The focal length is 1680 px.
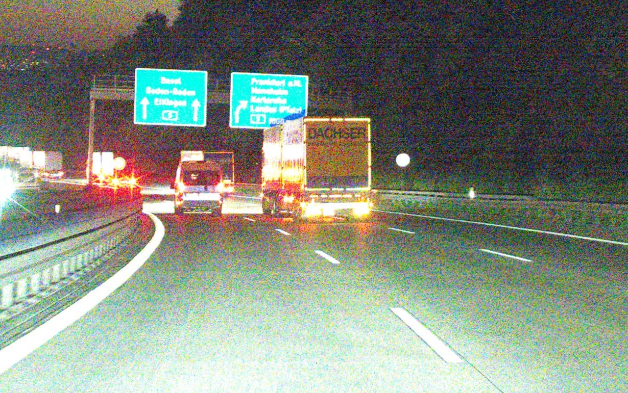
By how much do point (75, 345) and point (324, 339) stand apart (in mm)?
2480

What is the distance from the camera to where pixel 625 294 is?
2299cm

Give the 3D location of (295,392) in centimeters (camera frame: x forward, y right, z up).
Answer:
(1254, -14, -145)

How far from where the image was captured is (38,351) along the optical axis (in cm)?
1551

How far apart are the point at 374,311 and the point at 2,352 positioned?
576 cm

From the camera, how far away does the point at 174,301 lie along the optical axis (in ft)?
72.7

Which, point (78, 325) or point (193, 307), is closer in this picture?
point (78, 325)

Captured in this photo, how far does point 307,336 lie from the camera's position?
1697 cm

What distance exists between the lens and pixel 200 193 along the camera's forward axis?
249ft

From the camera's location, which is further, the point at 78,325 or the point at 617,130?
the point at 617,130

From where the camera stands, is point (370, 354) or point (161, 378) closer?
point (161, 378)

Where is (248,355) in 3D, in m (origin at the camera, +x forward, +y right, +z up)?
(15.11, -0.59, -1.42)

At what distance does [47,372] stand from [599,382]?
14.7 feet

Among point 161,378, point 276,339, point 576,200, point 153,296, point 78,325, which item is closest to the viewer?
point 161,378

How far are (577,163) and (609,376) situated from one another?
58.3 meters

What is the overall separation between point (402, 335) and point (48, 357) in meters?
3.85

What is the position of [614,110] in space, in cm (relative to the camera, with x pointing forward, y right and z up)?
(7772, 1393, 396)

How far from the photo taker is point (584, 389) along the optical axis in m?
12.6

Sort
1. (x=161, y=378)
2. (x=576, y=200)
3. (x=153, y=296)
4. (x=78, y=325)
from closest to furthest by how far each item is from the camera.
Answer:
(x=161, y=378)
(x=78, y=325)
(x=153, y=296)
(x=576, y=200)

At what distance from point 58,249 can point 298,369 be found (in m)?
8.80

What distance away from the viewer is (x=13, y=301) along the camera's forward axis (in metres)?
20.5

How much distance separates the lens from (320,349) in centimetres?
1575

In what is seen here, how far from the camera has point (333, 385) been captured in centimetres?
1289
